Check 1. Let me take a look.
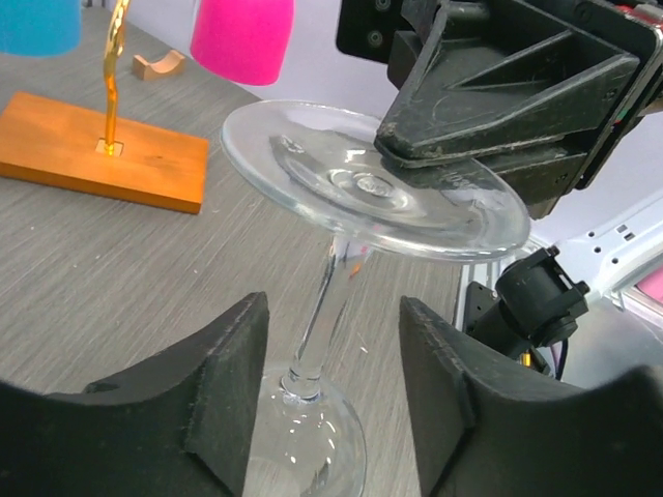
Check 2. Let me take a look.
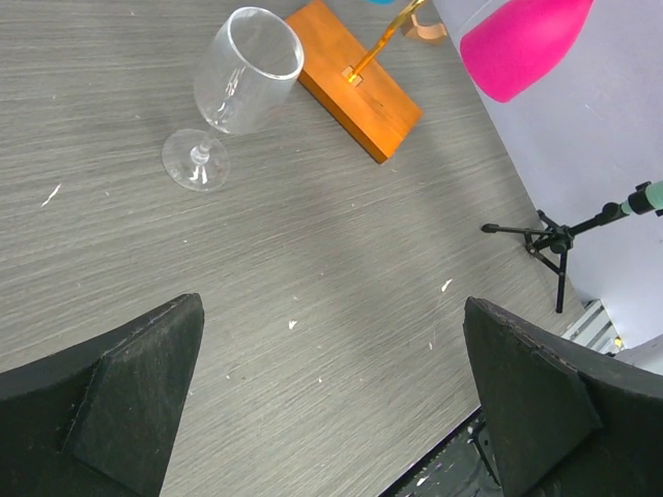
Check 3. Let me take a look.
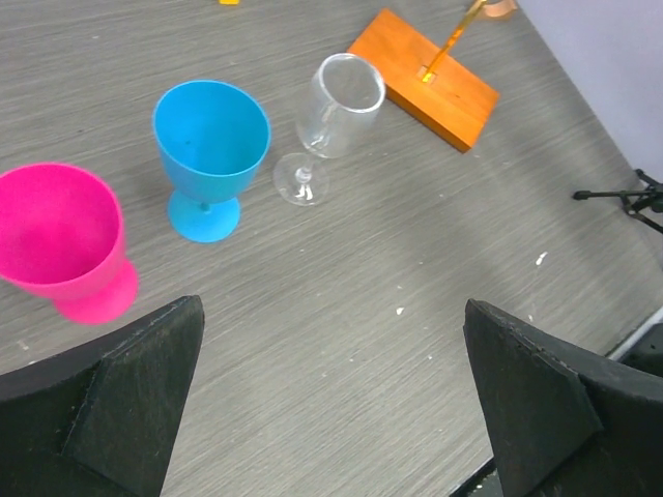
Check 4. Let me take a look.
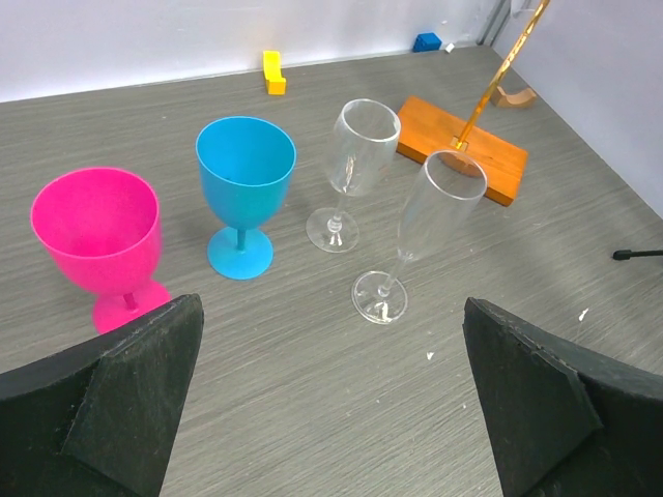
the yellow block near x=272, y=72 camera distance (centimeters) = 69.1
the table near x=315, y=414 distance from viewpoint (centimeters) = 43.3
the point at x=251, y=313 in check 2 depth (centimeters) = 43.3
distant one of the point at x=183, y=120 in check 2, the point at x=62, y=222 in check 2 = point at x=183, y=120 in check 2
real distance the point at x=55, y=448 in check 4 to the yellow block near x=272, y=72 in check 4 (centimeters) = 69.0
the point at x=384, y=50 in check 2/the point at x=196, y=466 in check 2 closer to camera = point at x=196, y=466 in check 2
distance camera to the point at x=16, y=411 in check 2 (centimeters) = 6.4
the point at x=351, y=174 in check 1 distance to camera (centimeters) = 9.7
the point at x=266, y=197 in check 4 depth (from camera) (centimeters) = 38.2
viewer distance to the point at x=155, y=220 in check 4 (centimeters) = 32.7
